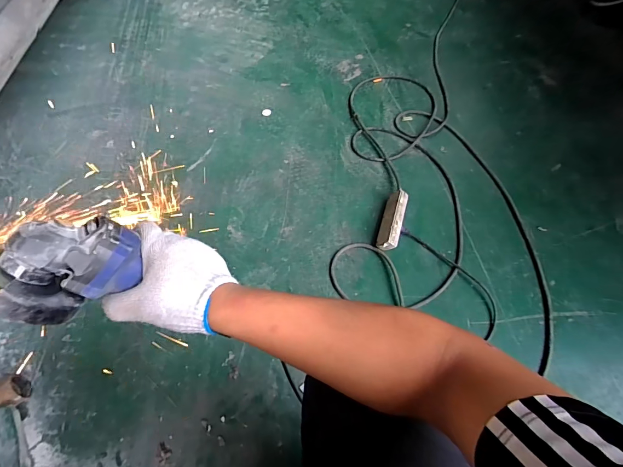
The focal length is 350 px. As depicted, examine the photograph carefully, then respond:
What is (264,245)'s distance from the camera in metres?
0.931

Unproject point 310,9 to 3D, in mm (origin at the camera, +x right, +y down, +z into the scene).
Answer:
(-4, -970, 1498)

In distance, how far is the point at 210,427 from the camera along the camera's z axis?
2.375 feet

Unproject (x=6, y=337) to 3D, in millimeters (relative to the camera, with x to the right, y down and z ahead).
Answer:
(-730, 248, 828)

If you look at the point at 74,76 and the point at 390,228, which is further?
the point at 74,76

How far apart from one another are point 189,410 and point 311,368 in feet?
1.791

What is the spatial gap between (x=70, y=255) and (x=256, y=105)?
3.274 feet

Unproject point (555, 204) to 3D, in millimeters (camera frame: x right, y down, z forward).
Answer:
(712, -85, 1009)

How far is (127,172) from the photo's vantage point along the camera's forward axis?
104.4 cm

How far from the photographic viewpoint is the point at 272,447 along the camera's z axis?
69.8 centimetres

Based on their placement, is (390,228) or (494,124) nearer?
(390,228)

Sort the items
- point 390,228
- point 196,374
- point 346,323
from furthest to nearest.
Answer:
point 390,228 > point 196,374 > point 346,323

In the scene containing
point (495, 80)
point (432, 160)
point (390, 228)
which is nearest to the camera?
point (390, 228)

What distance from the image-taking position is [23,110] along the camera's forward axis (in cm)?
120.5

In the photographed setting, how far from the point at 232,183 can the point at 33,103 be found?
82.4cm

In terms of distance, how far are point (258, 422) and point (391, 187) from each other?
69.6cm

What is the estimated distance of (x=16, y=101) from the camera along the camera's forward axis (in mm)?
1217

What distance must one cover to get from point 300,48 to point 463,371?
54.19 inches

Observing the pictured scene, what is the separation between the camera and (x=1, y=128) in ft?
3.839

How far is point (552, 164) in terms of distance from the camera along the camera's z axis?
3.321 feet

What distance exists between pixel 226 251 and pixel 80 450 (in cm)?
51.7

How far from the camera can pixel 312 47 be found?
136.7 cm

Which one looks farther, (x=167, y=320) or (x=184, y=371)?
(x=184, y=371)
